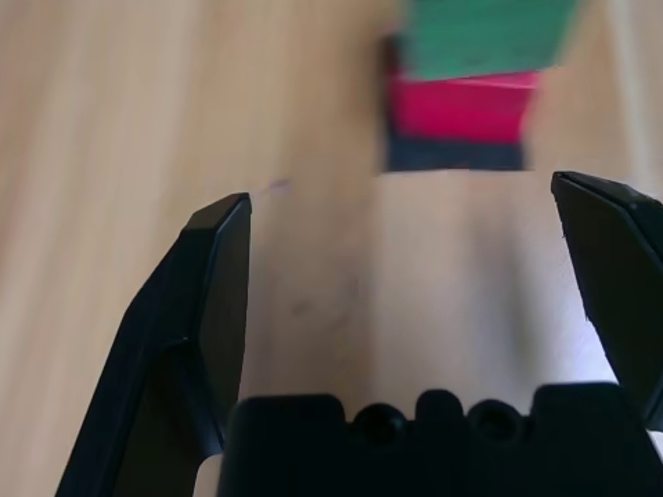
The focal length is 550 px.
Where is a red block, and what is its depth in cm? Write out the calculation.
Pixel: (482, 108)
Opposite edges: (391, 103), (528, 107)
Size in pixels = √((528 - 391)² + (107 - 103)²) = 137 px
True size ≈ 4.1 cm
Distance = focal length · true size / size in pixels = 550 · 4.1 / 137 = 16.5 cm
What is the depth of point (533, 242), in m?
0.174
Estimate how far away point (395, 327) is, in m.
0.172
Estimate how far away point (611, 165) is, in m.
0.179
